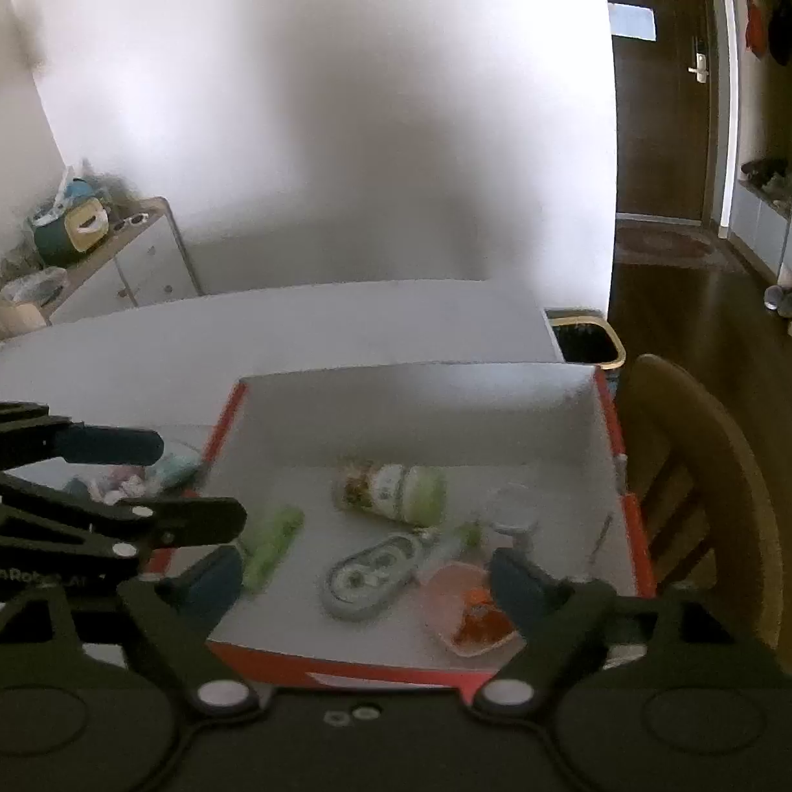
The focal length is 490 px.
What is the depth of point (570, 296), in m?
1.207
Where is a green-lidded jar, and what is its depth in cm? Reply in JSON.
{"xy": [397, 492], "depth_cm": 33.2}
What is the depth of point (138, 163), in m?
1.060
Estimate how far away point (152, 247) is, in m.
1.117
